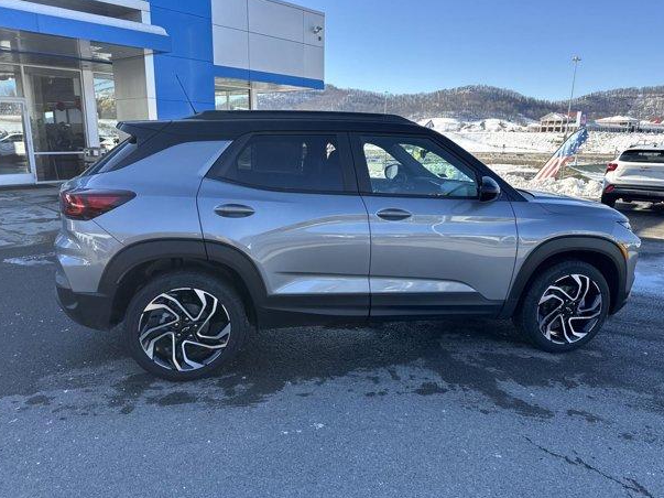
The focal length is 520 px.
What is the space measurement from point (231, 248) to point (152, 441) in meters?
1.25

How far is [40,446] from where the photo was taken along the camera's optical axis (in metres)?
2.90

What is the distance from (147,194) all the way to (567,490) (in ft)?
9.66

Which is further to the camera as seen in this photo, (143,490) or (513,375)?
(513,375)

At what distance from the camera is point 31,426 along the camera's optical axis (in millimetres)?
3084

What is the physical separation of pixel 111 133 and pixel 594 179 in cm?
1564

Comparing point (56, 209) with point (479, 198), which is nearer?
point (479, 198)

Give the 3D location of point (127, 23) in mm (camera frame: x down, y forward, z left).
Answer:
(-4926, 11509, 4479)

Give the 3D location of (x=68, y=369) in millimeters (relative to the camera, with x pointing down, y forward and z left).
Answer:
(879, 3818, 1918)

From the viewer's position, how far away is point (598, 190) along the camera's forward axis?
15.6 metres

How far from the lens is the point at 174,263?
3.65 metres

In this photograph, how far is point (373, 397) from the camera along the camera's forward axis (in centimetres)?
348

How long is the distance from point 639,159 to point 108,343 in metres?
12.1

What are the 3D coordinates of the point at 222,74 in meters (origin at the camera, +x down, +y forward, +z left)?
(-5.07, 15.25, 3.17)

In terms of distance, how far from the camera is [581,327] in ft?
13.7

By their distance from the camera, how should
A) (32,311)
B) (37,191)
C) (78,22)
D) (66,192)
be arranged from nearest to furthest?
(66,192) < (32,311) < (78,22) < (37,191)

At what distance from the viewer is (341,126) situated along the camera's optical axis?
12.3ft

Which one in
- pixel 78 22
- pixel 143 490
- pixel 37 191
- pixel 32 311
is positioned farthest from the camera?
pixel 37 191

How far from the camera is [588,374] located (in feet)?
12.6

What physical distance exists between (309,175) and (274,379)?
4.79 feet

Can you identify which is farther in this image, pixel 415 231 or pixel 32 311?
pixel 32 311

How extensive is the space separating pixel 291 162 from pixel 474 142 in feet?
222

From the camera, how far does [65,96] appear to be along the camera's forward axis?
1469 cm
